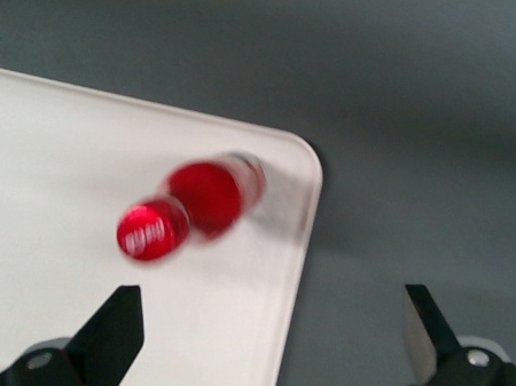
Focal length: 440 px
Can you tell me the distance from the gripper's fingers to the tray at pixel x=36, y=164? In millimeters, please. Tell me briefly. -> The tray at pixel x=36, y=164 lies roughly 326 millimeters from the fingertips.
